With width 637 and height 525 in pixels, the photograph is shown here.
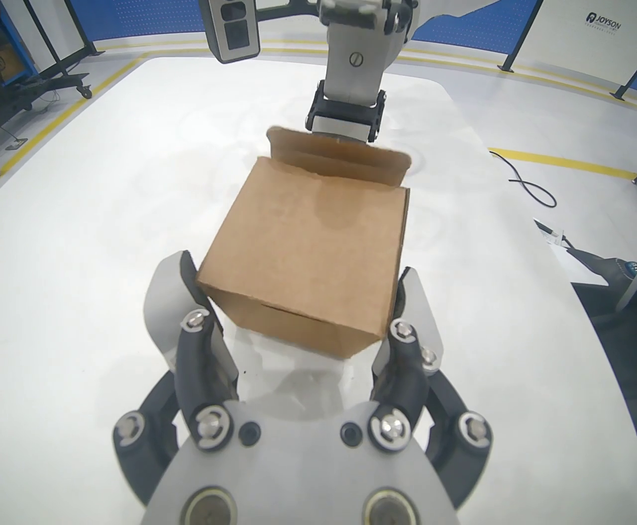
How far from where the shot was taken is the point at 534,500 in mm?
111

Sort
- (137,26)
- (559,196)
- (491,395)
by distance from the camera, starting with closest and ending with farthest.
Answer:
(491,395), (559,196), (137,26)

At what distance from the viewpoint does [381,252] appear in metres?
0.106

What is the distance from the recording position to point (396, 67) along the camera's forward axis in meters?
2.127

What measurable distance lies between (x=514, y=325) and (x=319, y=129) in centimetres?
20.9

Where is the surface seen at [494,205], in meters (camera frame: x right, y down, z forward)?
(0.212, -0.068, 0.256)

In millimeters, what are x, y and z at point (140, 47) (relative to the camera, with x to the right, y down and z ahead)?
(-1800, -2407, 2386)

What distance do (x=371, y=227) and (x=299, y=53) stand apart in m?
2.985

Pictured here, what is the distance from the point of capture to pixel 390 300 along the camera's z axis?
0.322 ft

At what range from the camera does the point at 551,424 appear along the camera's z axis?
0.443ft

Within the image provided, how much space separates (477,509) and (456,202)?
25.7cm

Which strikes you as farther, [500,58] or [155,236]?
[500,58]

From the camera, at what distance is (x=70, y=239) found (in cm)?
20.0

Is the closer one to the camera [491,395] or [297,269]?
[297,269]

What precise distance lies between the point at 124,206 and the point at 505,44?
370.2 cm

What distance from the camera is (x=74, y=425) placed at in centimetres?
12.5

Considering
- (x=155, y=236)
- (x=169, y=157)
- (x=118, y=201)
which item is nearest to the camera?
(x=155, y=236)

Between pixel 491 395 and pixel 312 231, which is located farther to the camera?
pixel 491 395

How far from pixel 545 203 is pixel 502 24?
231.1 cm

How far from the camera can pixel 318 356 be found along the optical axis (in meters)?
0.154

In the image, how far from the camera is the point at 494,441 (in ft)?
0.426

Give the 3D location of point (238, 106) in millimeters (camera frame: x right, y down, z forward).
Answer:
(-99, -240, 347)

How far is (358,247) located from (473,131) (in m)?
0.392
